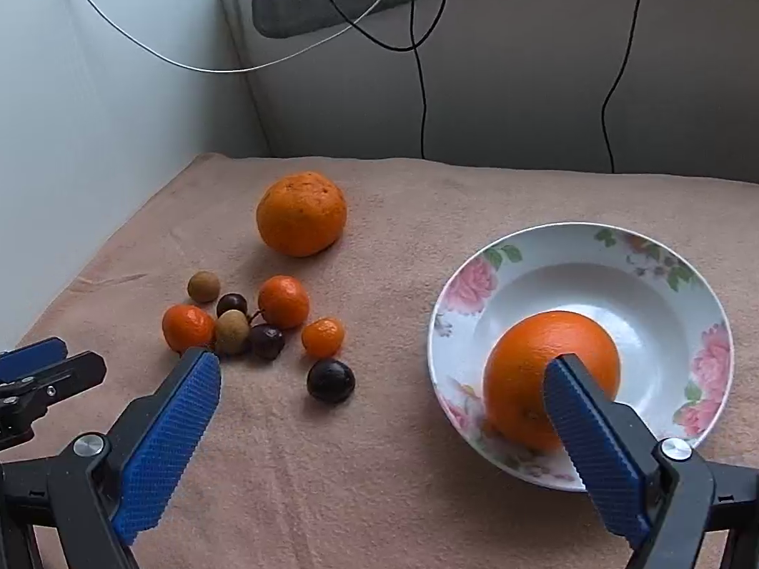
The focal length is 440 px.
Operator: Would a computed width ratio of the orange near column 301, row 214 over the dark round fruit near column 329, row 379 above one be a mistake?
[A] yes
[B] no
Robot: B
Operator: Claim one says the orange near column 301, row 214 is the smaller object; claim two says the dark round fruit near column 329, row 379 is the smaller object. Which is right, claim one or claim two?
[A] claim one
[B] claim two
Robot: B
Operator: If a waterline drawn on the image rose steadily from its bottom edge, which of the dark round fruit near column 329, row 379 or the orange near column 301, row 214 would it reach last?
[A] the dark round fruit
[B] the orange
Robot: B
